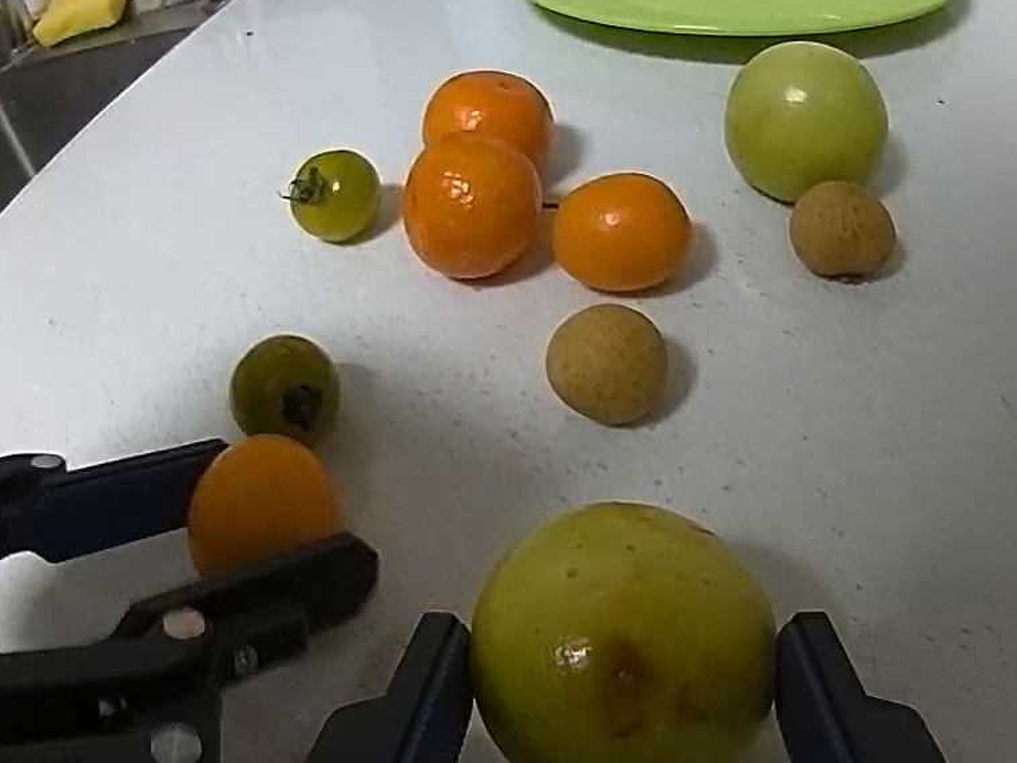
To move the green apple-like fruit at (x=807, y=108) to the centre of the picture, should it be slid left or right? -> left
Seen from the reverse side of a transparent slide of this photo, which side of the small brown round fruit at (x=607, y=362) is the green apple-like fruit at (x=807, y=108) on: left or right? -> left
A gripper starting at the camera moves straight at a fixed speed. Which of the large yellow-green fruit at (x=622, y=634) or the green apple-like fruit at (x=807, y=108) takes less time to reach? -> the large yellow-green fruit
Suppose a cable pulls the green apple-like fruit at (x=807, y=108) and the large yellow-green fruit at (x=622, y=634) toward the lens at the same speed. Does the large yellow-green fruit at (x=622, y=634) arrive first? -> yes
